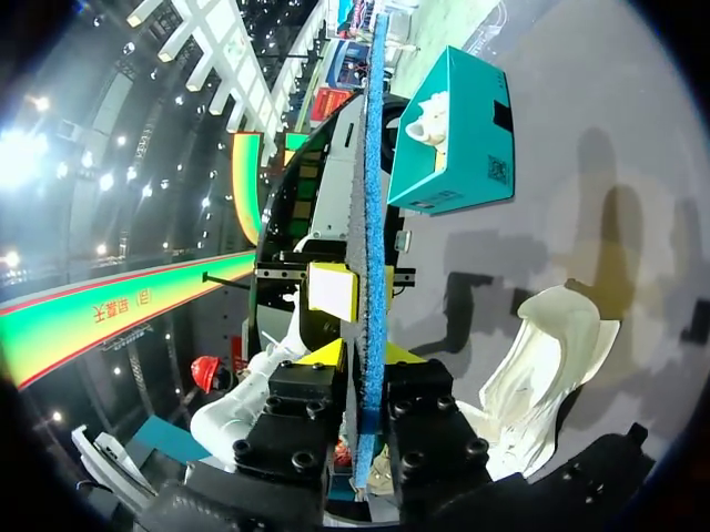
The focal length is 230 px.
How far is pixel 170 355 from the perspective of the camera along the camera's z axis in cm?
453.0

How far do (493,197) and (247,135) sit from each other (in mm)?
6939

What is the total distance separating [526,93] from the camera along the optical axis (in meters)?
0.265

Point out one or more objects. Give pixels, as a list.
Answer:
- blue strip (368, 222)

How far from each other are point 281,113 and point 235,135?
5.125ft

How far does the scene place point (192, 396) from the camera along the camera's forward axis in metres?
4.831

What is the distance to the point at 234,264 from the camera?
6.205 metres

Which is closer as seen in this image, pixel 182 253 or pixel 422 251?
pixel 422 251

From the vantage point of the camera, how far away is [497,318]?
0.328 metres

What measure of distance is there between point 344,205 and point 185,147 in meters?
4.950

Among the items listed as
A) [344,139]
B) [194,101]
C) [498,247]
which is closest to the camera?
[498,247]

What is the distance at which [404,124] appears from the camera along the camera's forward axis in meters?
0.651

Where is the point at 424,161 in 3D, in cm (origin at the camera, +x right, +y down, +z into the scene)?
(20.0, -29.3, 67.5)

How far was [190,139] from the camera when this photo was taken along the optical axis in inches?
166.63

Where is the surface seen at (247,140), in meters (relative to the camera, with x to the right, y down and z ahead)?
(-3.145, -3.224, 5.492)

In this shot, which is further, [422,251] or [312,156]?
[312,156]

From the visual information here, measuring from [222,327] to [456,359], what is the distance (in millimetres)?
7293

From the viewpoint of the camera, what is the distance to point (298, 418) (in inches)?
2.49
